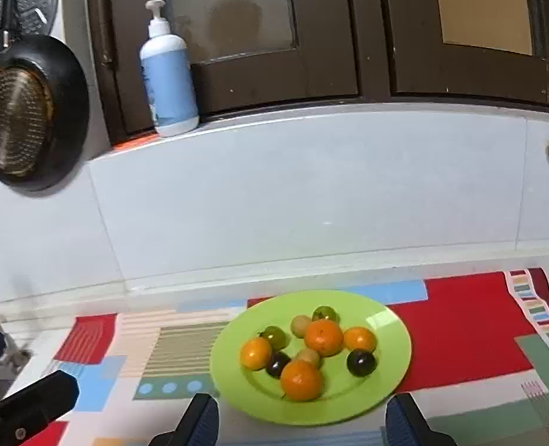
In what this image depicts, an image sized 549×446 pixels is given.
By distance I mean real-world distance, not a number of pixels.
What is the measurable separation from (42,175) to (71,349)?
0.822ft

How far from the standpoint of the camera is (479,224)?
45.0 cm

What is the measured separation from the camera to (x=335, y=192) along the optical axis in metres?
0.451

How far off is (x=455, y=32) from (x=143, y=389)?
0.621 metres

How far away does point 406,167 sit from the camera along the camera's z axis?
1.419ft

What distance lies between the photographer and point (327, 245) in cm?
47.7

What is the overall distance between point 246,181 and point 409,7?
330 mm

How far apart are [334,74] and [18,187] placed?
471 millimetres

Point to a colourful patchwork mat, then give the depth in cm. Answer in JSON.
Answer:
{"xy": [474, 357], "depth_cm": 33.3}

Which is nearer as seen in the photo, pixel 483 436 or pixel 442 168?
pixel 483 436

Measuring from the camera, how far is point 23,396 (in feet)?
0.344

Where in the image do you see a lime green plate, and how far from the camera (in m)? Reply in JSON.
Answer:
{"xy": [386, 368], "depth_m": 0.327}

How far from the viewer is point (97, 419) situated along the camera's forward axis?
32.9 centimetres

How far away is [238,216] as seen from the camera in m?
0.469

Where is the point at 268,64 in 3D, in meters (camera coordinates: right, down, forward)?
(-0.011, -0.217, 0.462)

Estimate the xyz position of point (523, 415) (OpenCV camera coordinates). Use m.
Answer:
(0.235, 0.168, 0.246)

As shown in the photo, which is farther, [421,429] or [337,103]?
[337,103]

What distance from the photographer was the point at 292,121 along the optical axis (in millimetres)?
423

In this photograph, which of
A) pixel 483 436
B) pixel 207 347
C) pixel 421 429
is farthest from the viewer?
pixel 207 347
